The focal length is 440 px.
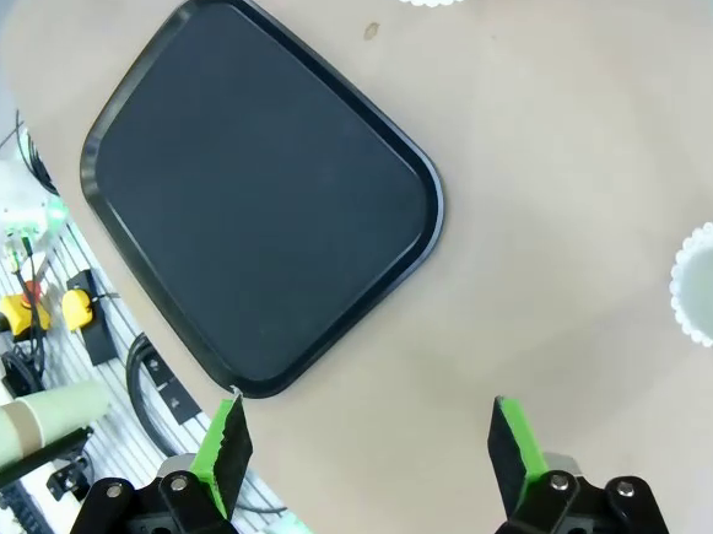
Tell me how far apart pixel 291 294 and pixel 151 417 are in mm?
423

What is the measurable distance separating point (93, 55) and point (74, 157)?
12.4 cm

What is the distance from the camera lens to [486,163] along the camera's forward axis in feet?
1.022

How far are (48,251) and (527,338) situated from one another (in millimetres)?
750

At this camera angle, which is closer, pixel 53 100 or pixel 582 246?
pixel 582 246

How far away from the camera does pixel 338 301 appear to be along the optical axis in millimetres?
348

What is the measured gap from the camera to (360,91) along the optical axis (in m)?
0.334

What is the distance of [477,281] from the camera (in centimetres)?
32.1

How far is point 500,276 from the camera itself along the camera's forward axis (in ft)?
1.036

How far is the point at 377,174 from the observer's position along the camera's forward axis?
0.331 meters

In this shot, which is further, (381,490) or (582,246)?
(381,490)

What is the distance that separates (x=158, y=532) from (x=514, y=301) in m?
0.284

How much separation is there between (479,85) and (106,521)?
1.098 ft

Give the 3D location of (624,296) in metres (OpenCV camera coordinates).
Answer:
(0.198, 0.020, 0.289)

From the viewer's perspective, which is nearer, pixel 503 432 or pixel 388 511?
pixel 503 432

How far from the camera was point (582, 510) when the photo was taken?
0.083 metres

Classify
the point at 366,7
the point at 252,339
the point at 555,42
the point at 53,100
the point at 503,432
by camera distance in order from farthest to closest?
the point at 53,100
the point at 252,339
the point at 366,7
the point at 555,42
the point at 503,432

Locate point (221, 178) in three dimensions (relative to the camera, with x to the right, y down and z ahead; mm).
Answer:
(-117, -77, 372)

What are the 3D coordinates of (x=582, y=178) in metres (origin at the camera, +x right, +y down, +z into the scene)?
(0.164, -0.066, 0.292)

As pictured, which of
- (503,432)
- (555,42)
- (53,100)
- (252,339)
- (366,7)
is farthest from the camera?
(53,100)

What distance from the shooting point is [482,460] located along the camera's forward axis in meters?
0.330

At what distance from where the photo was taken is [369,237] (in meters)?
0.336

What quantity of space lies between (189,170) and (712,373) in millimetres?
483
